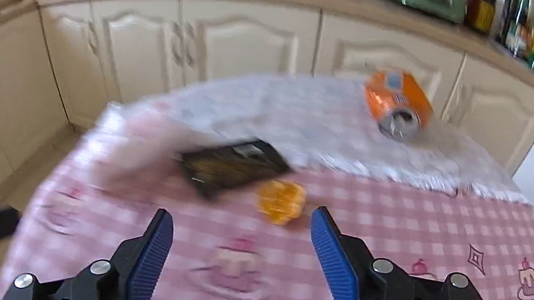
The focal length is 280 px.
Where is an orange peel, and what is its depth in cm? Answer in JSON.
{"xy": [280, 202], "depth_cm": 22.3}
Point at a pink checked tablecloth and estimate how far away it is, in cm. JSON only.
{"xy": [397, 216], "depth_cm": 21.9}
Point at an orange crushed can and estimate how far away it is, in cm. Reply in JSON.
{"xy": [397, 104], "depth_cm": 27.4}
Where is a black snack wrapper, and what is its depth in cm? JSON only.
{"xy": [235, 166], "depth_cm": 24.9}
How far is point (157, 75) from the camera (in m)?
0.95
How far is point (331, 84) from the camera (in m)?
0.40
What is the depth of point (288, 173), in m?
0.26
